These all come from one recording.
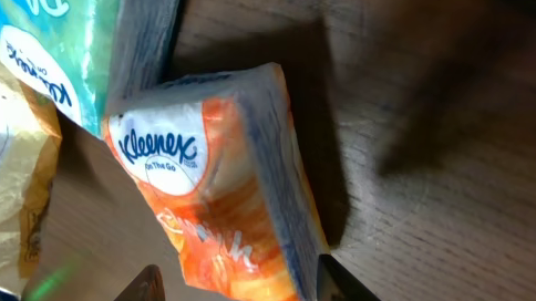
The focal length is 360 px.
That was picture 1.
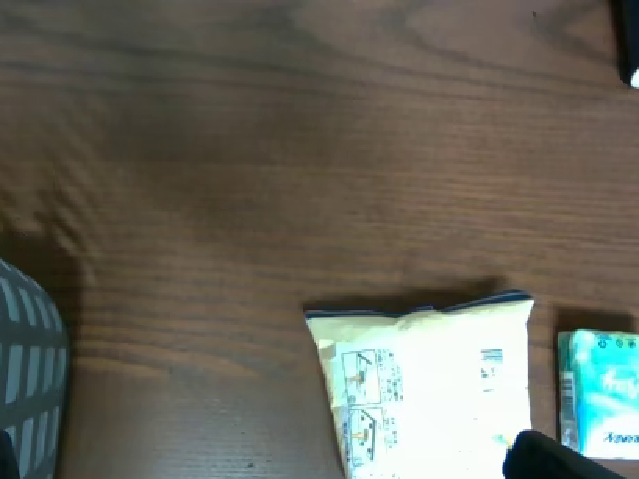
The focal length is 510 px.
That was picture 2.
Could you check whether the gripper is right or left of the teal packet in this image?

left

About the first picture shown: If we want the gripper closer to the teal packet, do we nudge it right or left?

left

